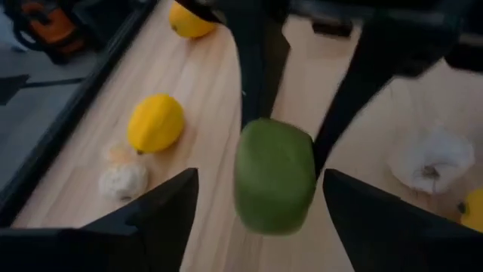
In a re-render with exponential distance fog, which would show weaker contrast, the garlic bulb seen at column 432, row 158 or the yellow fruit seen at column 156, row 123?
The yellow fruit
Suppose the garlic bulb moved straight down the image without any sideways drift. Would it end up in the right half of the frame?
Yes
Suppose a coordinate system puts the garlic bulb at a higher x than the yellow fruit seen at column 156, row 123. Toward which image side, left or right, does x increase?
Right
